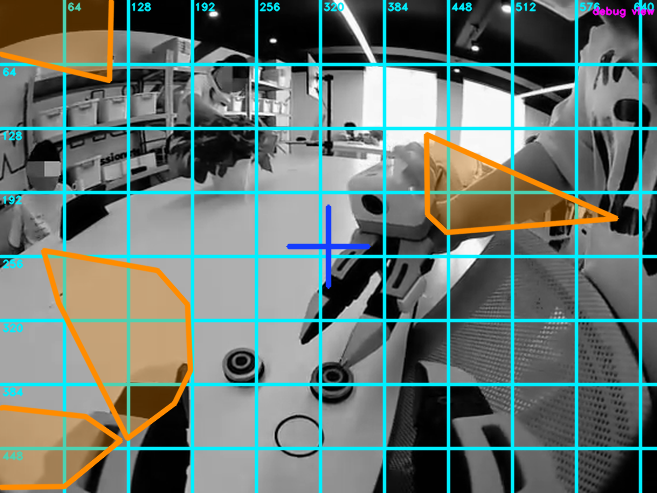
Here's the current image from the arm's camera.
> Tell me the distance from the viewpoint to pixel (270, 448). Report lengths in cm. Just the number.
15.9
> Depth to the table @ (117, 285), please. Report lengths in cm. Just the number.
32.5
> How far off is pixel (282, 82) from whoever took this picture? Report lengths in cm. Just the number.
380.3
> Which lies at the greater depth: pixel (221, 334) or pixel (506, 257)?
pixel (221, 334)
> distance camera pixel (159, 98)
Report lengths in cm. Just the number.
178.7
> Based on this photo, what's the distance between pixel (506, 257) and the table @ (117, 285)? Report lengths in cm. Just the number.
58.2
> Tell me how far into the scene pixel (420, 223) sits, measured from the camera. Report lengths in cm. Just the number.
20.2
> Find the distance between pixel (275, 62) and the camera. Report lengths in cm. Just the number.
375.1
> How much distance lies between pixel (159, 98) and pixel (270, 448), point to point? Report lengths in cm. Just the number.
292.7
